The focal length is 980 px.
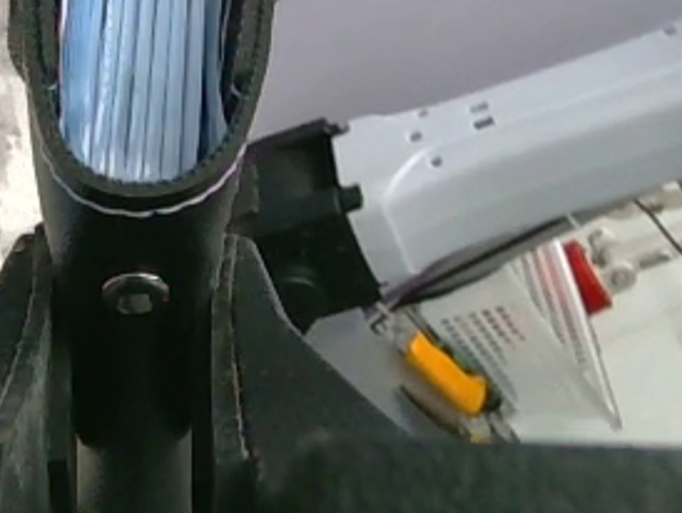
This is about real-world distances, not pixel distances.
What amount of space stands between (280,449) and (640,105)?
0.362m

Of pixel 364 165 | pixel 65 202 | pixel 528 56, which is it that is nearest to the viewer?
pixel 65 202

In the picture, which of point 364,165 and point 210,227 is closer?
point 210,227

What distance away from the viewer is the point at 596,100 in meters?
0.412

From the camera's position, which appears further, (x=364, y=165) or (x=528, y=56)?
(x=528, y=56)

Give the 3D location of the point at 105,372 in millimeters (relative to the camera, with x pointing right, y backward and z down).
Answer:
(-28, -115, 14)

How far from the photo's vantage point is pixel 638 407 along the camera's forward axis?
2.813 meters

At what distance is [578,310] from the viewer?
1.129 m

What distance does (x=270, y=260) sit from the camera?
1.415ft

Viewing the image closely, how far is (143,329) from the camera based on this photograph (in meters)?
0.109

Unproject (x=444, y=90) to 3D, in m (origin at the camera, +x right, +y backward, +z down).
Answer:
(0.078, -0.761, -0.128)

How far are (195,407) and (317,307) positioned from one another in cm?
30.9

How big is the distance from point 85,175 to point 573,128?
0.345m

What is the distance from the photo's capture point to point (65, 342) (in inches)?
3.84

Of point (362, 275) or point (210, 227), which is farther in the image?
point (362, 275)

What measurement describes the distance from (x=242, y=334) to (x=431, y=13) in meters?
0.649

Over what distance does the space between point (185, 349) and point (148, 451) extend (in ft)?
0.086

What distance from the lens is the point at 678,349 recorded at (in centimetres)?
287.3

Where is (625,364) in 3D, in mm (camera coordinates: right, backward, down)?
(778, -2917, 290)

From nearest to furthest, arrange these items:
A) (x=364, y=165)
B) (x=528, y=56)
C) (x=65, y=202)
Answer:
(x=65, y=202)
(x=364, y=165)
(x=528, y=56)

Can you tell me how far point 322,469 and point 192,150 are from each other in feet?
0.226

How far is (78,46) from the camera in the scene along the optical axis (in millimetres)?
101

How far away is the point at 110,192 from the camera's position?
0.089 metres
